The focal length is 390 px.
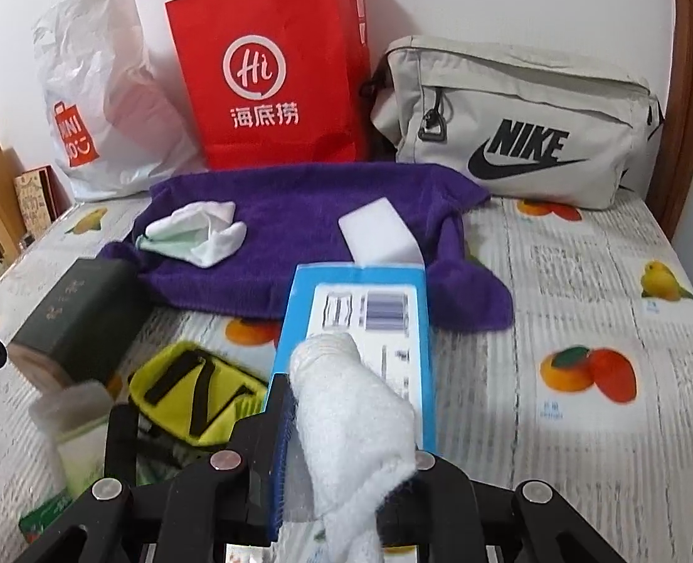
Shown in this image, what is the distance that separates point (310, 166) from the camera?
0.442 metres

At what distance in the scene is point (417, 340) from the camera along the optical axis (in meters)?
0.210

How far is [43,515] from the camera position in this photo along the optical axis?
0.166 metres

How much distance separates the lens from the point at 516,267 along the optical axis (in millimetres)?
337

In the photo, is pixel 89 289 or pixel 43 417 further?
pixel 89 289

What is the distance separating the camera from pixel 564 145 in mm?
363

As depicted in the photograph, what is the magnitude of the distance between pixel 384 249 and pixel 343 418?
0.692 ft

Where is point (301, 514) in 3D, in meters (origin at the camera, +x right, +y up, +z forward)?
(-0.012, -0.069, 0.099)

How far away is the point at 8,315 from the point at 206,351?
31.4 centimetres

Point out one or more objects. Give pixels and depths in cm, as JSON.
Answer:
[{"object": "white cloth", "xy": [352, 426], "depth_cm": 8.7}, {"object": "white sponge block", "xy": [380, 238], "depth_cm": 30.4}, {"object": "red paper bag", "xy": [277, 68], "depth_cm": 40.4}, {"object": "blue box", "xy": [365, 326], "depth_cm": 21.9}, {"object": "grey bag", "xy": [515, 125], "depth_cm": 36.9}, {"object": "purple towel", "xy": [290, 231], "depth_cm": 39.5}]

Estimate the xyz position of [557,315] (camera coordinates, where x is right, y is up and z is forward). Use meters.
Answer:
(0.177, -0.027, 0.288)

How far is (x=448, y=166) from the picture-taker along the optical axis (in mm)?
420

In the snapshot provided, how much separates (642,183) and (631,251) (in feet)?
0.887

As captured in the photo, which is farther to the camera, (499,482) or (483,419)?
(483,419)

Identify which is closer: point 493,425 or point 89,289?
point 493,425

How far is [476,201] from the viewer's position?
1.323 ft

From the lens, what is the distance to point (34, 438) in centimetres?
22.0

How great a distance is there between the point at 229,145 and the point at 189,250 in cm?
20.7
